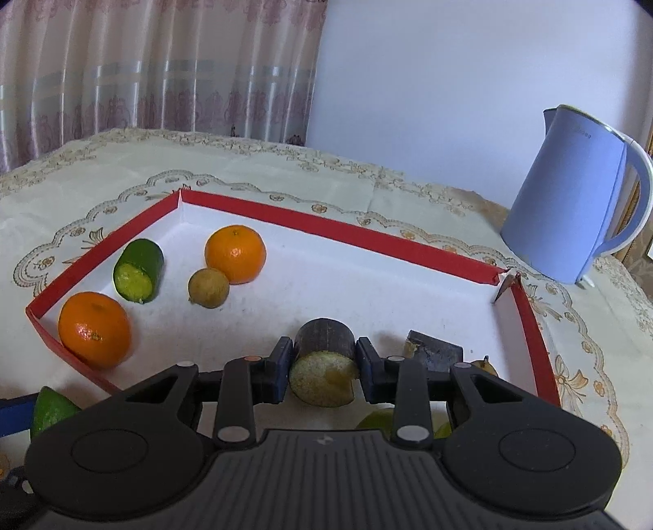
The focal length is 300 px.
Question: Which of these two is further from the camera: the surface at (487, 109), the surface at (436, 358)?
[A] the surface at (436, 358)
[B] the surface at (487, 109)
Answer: B

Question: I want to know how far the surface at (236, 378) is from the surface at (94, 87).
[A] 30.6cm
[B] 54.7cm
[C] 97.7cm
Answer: C

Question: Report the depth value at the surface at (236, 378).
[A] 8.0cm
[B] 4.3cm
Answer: A

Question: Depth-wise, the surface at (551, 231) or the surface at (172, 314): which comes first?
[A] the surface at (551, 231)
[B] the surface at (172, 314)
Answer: B

